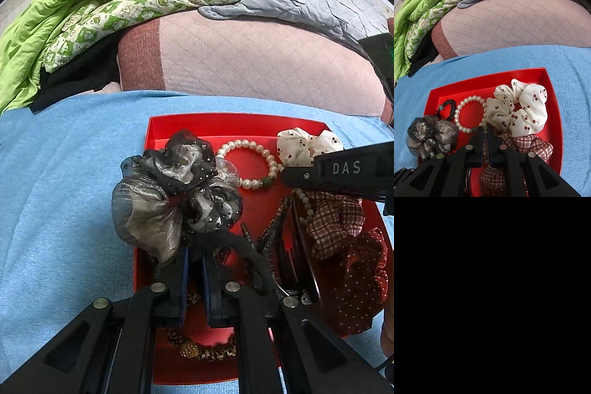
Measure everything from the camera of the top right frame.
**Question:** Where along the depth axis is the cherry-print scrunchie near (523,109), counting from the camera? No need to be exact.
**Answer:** 10 centimeters

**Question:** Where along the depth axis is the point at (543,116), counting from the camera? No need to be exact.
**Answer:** 9 centimeters

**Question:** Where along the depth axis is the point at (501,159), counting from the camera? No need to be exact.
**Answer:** 6 centimeters

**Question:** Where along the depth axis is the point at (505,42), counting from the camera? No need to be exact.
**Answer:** 24 centimeters

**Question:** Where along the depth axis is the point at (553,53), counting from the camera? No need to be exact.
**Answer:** 18 centimeters

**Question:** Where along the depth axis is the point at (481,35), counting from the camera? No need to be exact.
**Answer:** 23 centimeters

